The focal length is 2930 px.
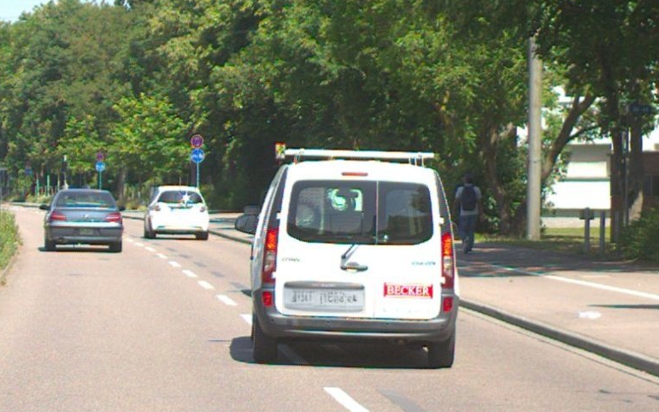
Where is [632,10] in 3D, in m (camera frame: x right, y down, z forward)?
(5.45, -3.48, 52.86)

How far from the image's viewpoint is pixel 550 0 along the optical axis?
5088 centimetres

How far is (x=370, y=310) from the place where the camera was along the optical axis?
79.6ft

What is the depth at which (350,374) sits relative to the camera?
23.3 metres

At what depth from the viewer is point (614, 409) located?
20706 mm

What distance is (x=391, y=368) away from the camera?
24.1 meters

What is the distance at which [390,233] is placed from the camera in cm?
2428

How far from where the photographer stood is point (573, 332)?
3064 cm

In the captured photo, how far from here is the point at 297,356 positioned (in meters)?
24.9

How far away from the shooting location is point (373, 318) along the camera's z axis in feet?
79.5
